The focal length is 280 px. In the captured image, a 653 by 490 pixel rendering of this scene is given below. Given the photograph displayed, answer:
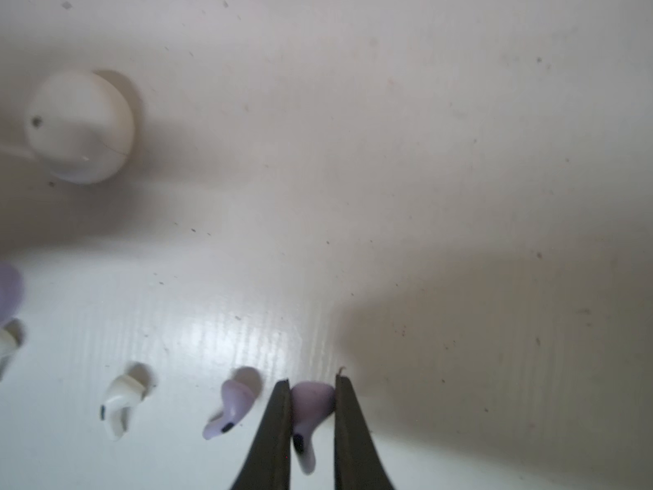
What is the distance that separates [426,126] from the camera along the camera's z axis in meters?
0.13

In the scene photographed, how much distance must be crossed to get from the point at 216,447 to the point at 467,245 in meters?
0.15

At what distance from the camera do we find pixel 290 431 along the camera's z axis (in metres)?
0.08

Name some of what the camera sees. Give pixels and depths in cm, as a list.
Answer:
- lavender earbud [312, 403]: 10.1 cm
- closed white round case [78, 126]: 12.0 cm

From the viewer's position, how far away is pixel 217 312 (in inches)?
5.20

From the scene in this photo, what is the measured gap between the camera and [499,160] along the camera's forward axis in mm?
127

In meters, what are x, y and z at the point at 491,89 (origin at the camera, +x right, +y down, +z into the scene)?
(0.073, -0.064, 0.127)

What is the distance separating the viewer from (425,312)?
128 millimetres

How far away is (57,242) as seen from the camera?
0.447 ft

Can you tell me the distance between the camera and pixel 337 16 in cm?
13.1

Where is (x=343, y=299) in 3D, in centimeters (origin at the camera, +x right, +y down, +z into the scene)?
(0.8, 2.3, 13.0)

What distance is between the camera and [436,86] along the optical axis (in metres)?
0.13

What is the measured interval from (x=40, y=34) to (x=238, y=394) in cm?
20.8

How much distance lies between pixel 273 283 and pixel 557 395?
0.13 meters

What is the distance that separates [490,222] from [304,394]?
10.3 cm
